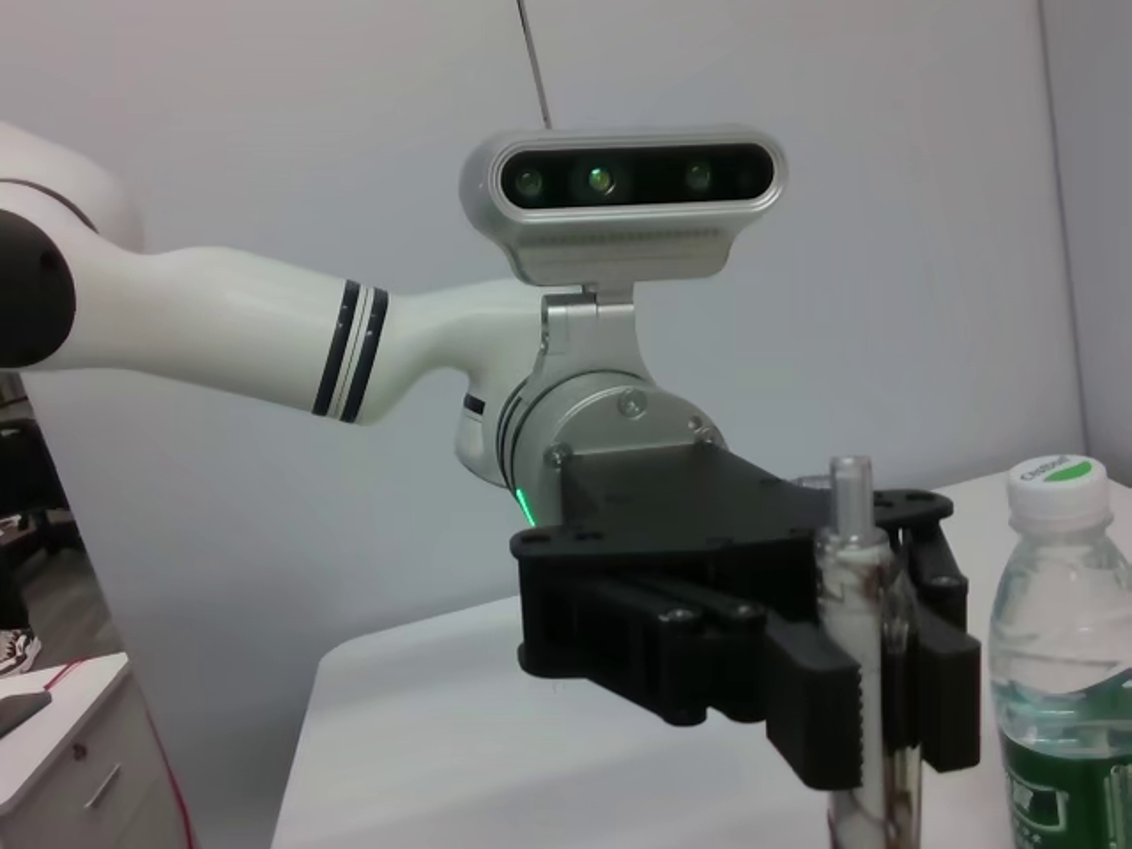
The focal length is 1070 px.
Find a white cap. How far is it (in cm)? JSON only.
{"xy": [1055, 494], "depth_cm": 36.2}
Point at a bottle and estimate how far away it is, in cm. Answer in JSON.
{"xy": [1063, 602], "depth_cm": 37.4}
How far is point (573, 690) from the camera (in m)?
0.670
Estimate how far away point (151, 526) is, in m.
0.789
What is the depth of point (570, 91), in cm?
75.7
